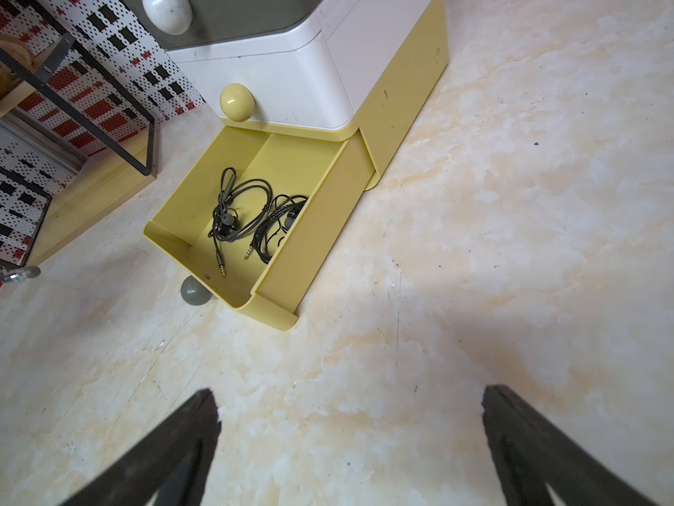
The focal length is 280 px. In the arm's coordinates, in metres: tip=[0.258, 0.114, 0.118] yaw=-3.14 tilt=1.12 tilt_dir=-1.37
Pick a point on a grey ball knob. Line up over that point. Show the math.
Grey ball knob: at (195, 294)
Spot straight below the gripper: (416, 436)
Gap right in the picture ≈ -0.186 m
Gap up in the picture ≈ 0.106 m
Picture right, in the arm's axes = (cos(yaw), sin(yaw)) = (cos(-3.14), sin(-3.14)) = (-1.000, -0.002)
Picture up, in the arm's axes = (-sin(yaw), cos(yaw)) = (0.002, -1.000)
Move = gap right * picture right + gap up * picture up = -0.186 * (-1.000, -0.002) + 0.106 * (0.002, -1.000) = (0.186, -0.106) m
Target = tip + move = (0.258, 0.114) + (0.186, -0.106) = (0.444, 0.008) m
Distance to move = sqrt(0.186^2 + (-0.106)^2) = 0.214 m
Lined up already (within 0.02 m)? 0.214 >= 0.02, so no
